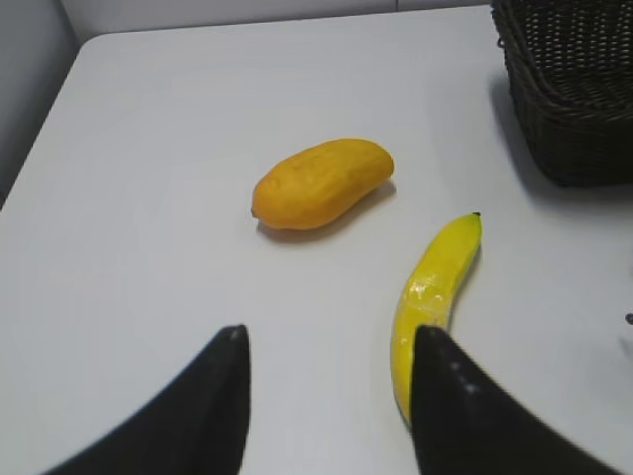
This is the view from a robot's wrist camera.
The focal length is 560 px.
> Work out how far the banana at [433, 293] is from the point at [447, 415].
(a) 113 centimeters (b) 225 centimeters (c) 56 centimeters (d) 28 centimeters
d
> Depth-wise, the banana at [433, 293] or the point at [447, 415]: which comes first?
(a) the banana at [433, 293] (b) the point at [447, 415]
b
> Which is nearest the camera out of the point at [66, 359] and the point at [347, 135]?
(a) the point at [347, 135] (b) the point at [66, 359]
b
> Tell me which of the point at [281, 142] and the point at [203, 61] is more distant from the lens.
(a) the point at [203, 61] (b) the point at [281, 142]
a
